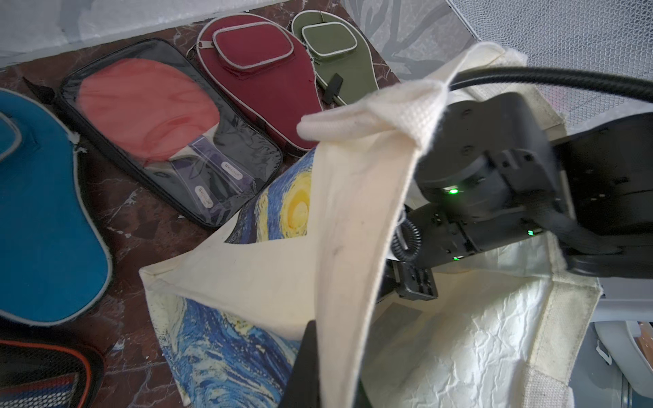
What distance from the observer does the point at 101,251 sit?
0.827 ft

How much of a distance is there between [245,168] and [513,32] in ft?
1.90

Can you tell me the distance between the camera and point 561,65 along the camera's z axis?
437 millimetres

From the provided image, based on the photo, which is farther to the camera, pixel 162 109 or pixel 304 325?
pixel 162 109

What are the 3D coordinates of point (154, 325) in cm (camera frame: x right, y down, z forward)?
(-20.4, 13.8, 27.2)

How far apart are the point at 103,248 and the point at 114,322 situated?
0.279ft

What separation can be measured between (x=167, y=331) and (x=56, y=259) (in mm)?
133

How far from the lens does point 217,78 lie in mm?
376

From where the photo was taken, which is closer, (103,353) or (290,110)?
(103,353)

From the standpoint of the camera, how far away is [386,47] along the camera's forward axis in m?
0.66

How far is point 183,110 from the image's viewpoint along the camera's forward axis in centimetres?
34.3

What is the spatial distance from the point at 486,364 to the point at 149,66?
0.54 m

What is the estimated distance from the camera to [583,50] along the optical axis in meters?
0.41

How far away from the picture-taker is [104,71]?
1.031ft

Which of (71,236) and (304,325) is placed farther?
(71,236)

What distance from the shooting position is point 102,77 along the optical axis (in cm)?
31.1

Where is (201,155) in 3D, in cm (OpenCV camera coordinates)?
(-18.1, -6.5, 33.3)

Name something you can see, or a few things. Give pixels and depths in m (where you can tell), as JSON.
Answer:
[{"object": "blue cover", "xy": [42, 230]}, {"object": "red-faced paddle", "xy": [140, 106], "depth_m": 0.320}]
